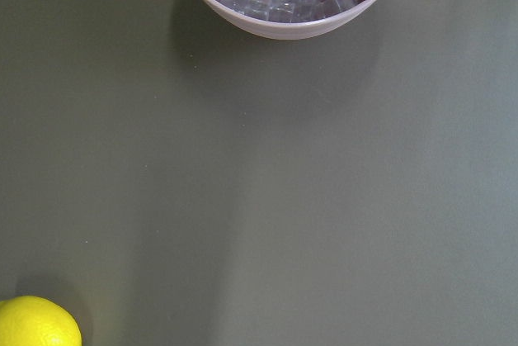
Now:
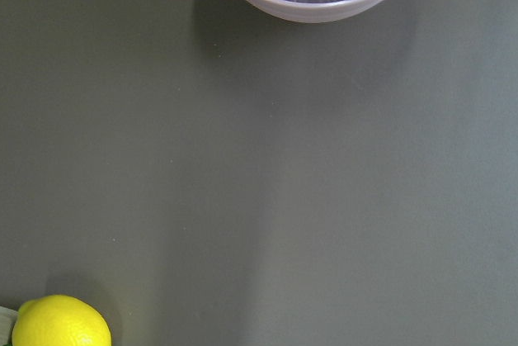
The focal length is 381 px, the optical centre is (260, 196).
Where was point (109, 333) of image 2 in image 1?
[79, 333]
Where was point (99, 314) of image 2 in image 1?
[69, 314]
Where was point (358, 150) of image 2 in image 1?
[324, 160]
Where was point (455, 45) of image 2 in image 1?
[414, 65]
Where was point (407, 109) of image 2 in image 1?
[370, 122]
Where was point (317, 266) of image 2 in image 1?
[285, 269]
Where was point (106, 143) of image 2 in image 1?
[82, 146]
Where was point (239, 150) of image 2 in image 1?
[212, 157]
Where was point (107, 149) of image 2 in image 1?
[82, 152]
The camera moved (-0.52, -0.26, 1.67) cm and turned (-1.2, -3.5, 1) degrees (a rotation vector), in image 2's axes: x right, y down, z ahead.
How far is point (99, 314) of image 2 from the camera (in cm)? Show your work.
In image 1: (69, 314)
Lens distortion: small
Without the rotation = (69, 314) rotated by (1.2, 3.5, -1) degrees = (100, 305)
Disparity in y = 305 − 314 = -9 px, too small to triangulate
Estimated depth ≈ 36.2 cm
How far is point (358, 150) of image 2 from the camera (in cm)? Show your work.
In image 1: (324, 160)
Lens distortion: small
Without the rotation = (324, 160) rotated by (1.2, 3.5, -1) degrees = (348, 150)
Disparity in x = 348 − 358 = -10 px
Pixels from centre = 348 − 260 = 88 px
Depth = (focal length × move right − pixels from centre × move ahead) ÷ disparity = (381 × (-0.52) − 88 × 1.67) ÷ (-10) = (-198.12 − 146.96) ÷ (-10) = -345.08 ÷ (-10) = 34.5 cm
